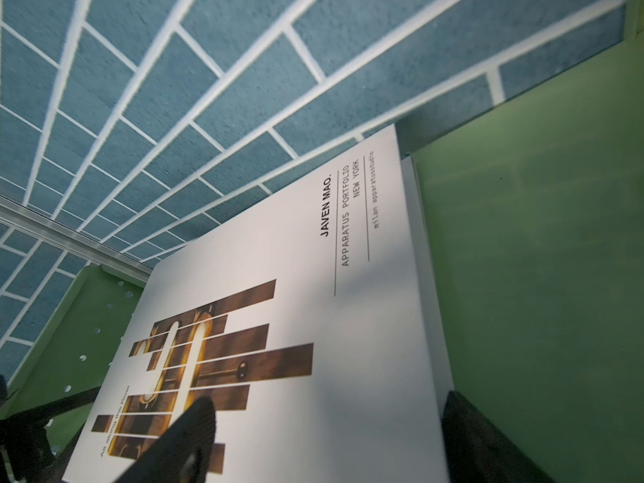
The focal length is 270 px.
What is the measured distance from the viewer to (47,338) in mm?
281

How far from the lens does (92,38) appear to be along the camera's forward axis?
197 mm

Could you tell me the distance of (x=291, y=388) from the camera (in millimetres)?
134

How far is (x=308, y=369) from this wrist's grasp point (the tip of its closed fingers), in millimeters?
42

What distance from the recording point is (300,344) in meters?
0.147

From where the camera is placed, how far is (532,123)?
147 mm

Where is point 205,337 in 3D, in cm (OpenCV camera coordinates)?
(-8.8, 6.7, 20.2)

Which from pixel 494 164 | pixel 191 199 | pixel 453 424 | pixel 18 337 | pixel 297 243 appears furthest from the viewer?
pixel 18 337

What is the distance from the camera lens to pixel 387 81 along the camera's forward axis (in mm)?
181

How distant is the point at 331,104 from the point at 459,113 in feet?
0.291

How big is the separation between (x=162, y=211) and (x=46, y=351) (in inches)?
7.70

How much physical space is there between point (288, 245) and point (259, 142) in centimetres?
10.6

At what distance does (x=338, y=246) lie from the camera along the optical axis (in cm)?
15.5

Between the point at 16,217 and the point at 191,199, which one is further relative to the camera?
the point at 16,217

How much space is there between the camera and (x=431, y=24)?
0.498 feet

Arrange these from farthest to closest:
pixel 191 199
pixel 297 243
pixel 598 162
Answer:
pixel 191 199 → pixel 297 243 → pixel 598 162

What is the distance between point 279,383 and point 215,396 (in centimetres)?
5.4

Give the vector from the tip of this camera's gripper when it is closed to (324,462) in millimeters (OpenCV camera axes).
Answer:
(1, 24, 6)

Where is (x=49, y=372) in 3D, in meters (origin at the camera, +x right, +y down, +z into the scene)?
(-0.285, 0.128, 0.278)

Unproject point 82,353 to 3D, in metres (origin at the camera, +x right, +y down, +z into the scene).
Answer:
(-0.273, 0.120, 0.304)

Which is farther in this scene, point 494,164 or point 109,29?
point 109,29

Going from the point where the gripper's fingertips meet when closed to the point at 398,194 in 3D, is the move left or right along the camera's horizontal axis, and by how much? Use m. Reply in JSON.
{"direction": "right", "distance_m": 0.040}

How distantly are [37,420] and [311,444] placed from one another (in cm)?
22.6

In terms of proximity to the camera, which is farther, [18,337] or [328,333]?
[18,337]

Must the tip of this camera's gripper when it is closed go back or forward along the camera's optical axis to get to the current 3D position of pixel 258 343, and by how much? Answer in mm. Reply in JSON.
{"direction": "forward", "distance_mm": 73}

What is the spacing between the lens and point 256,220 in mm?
231

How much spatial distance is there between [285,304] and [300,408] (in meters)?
0.058
